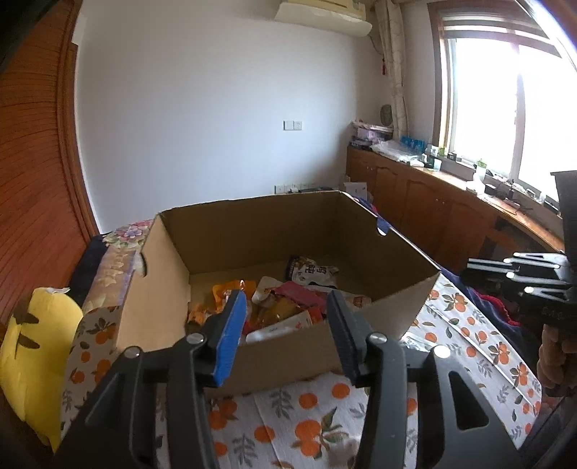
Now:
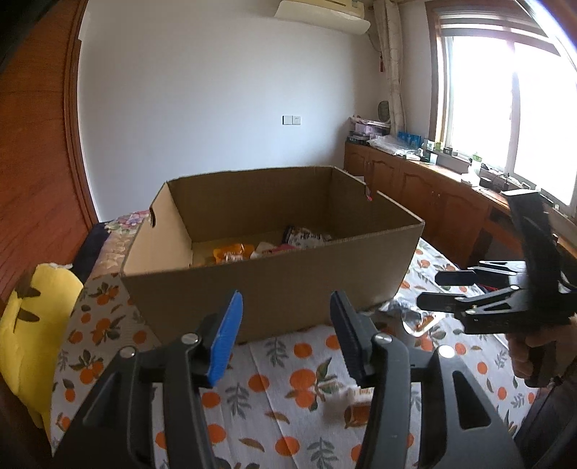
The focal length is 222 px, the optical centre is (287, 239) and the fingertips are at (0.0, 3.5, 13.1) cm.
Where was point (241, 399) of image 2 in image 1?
[247, 449]
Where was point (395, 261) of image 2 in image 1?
[408, 308]
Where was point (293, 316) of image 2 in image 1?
[298, 364]
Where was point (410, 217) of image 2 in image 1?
[426, 262]
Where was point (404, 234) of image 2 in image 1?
[419, 288]
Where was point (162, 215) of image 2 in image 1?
[155, 253]
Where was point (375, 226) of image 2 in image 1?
[387, 265]
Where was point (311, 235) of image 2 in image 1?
[316, 269]
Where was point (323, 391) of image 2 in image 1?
[327, 441]
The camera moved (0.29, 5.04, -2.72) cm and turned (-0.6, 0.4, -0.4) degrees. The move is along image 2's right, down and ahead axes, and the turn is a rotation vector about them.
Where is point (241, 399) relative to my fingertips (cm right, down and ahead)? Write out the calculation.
Match in image 1: (247, 449)
Lens distortion: too large to triangulate
Estimated depth ≈ 16.9 cm
Right of the camera ≈ -4.5 cm
Down from the camera ≈ 15.4 cm
From the fingertips = (right, down, depth) - fingertips = (-4.5, 15.4, 16.9) - (0.0, 3.5, 13.1) = (-4.5, 11.9, 3.8) cm
Between the fingers? no
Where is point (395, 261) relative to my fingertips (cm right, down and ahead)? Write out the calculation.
Match in image 1: (408, 308)
Lens distortion: too large to triangulate
Estimated depth ≈ 22.9 cm
Right of the camera ≈ 12.2 cm
Down from the camera ≈ 2.4 cm
From the fingertips = (right, down, depth) - fingertips = (12.2, 2.4, 22.9) - (0.0, 3.5, 13.1) = (12.2, -1.1, 9.8) cm
Between the fingers? no
